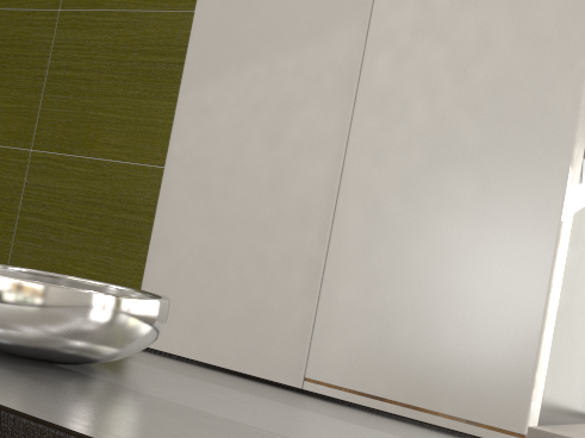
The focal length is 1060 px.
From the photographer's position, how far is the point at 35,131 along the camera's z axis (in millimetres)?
3022

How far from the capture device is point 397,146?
2.34m

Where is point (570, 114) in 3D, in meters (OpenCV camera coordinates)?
(0.56, -0.21, 2.12)

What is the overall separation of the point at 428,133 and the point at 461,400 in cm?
57

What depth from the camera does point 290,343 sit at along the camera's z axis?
242cm

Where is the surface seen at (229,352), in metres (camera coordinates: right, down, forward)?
(-0.15, 0.32, 2.51)

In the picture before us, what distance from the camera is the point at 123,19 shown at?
2877 mm

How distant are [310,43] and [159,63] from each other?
1.57 ft

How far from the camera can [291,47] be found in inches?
99.9

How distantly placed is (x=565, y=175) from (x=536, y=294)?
0.24 m

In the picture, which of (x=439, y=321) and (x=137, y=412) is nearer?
(x=137, y=412)

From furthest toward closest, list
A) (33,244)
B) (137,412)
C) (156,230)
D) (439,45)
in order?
(33,244) > (156,230) > (439,45) > (137,412)

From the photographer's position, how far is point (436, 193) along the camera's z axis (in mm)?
2261

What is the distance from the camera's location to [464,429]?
215cm

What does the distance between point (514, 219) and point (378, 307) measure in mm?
360

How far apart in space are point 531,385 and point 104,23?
1561 mm

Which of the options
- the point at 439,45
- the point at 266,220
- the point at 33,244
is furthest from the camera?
the point at 33,244

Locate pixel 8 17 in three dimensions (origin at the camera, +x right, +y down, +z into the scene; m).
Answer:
(-0.85, -0.61, 3.16)

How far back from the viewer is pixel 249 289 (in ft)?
8.22

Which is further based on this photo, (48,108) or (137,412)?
(48,108)

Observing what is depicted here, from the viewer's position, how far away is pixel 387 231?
232 centimetres

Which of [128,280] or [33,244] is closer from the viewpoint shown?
[128,280]

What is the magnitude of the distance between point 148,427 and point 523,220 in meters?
1.28
